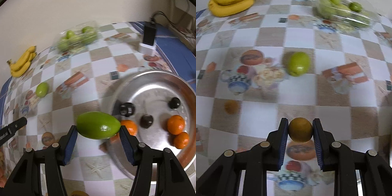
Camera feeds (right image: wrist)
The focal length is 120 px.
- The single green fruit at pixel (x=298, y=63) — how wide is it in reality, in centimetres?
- Probably around 4.2 centimetres.
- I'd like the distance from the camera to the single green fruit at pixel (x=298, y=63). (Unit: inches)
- Roughly 7.8 inches from the viewpoint.
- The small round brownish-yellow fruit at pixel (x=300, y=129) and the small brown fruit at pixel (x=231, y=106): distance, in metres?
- Close to 0.158 metres.
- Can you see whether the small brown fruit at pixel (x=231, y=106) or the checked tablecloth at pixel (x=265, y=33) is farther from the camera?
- That's the checked tablecloth.
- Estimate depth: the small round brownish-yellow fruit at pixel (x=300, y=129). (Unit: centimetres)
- Estimated at 10.3 centimetres.
